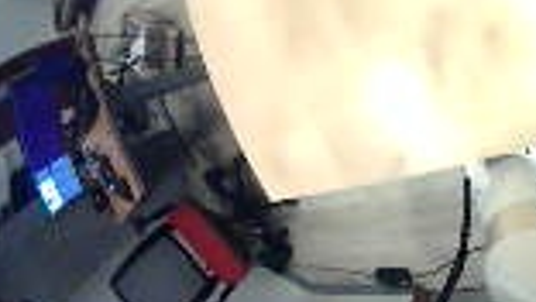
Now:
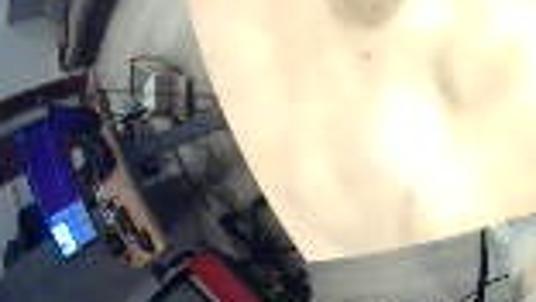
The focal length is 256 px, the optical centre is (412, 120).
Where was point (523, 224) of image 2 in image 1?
[501, 164]
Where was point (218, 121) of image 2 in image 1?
[203, 70]
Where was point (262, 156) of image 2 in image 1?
[234, 74]
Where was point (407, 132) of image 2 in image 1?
[381, 49]
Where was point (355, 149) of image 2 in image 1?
[326, 68]
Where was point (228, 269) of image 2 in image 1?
[209, 223]
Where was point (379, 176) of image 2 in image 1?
[350, 100]
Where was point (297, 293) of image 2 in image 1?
[278, 252]
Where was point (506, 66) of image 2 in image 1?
out of view
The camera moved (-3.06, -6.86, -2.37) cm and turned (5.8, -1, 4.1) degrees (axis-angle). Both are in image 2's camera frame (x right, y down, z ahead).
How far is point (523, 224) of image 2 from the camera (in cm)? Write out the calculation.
Same point in image 1: (501, 164)
Lens distortion: too large to triangulate
Estimated depth ≈ 35.8 cm
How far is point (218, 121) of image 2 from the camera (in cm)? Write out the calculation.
Same point in image 1: (203, 70)
Lens distortion: too large to triangulate
Estimated depth ≈ 99.8 cm
